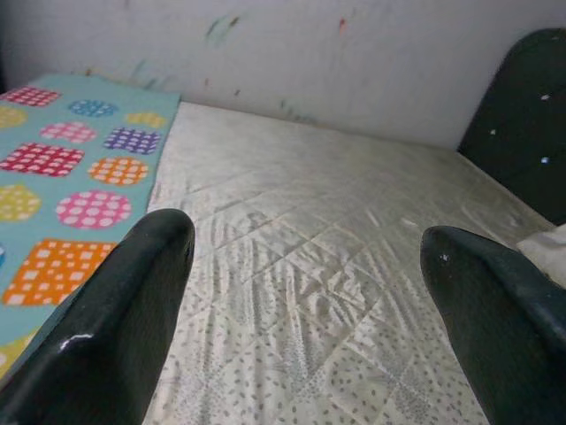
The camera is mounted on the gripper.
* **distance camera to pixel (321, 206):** 927 mm
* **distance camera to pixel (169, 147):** 1007 mm
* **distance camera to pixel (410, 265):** 803 mm
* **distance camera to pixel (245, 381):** 487 mm
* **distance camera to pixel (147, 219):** 90 mm
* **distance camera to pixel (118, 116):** 1076 mm
